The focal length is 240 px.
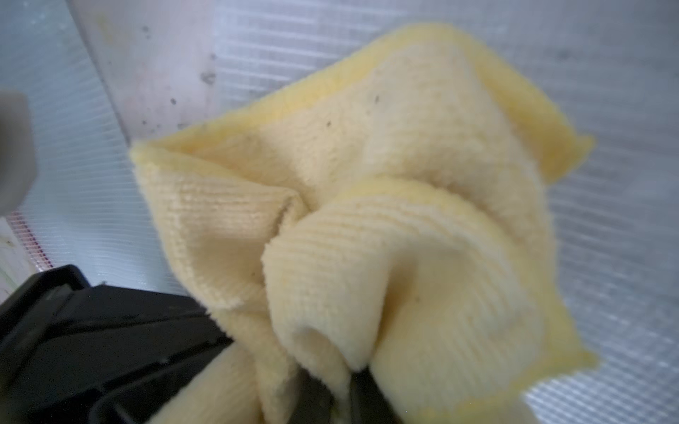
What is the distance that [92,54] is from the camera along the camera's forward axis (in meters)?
0.098

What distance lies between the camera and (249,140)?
2.97 inches

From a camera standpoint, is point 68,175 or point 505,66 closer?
point 505,66

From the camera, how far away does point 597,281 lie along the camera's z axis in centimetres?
6.6

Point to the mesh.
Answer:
(606,257)

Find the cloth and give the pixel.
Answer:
(367, 220)

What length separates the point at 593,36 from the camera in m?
0.050

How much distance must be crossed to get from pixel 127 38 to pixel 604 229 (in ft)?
0.537

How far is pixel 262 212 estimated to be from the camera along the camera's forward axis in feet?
0.238

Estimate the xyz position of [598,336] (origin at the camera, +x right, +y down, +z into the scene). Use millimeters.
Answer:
(79, 35, 71)

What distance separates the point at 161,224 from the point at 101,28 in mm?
86

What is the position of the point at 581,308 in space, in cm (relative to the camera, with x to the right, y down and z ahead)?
(7.3, 2.7, 7.0)

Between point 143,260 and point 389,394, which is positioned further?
point 143,260

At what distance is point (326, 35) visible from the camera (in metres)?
0.065

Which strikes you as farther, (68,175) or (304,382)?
(68,175)

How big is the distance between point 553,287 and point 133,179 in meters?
0.170

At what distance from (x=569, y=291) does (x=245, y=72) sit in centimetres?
11.7

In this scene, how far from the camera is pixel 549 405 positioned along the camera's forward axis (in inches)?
3.29

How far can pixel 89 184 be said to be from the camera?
0.434ft
